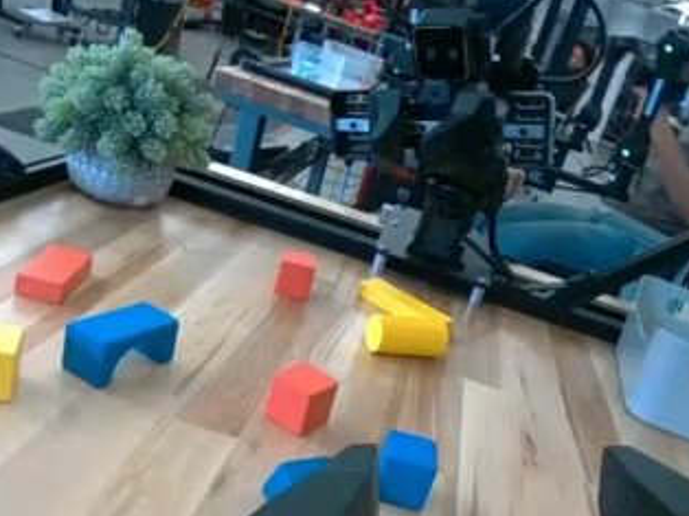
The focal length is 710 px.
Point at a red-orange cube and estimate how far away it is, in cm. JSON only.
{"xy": [303, 385], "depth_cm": 42.7}
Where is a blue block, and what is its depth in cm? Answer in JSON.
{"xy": [137, 328], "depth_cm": 41.8}
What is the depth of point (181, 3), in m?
4.38
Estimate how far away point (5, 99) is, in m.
3.58
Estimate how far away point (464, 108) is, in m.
0.61
